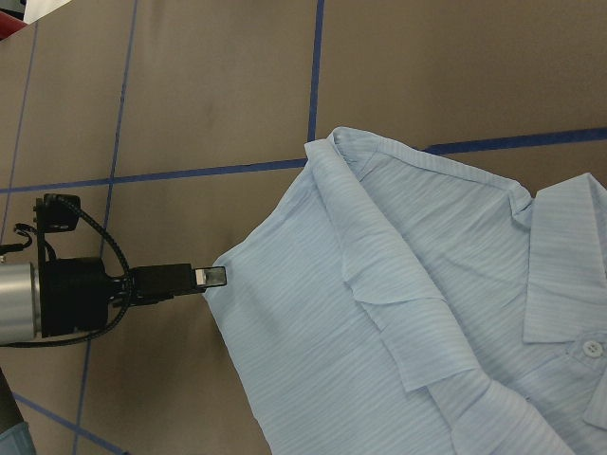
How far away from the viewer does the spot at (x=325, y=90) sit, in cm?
49.3
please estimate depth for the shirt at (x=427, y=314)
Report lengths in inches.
14.6
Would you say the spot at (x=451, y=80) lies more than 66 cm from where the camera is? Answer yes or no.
No.
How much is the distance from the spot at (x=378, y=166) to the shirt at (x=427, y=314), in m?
0.153
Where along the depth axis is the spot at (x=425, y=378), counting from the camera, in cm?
37.3
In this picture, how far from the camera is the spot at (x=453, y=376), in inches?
13.9
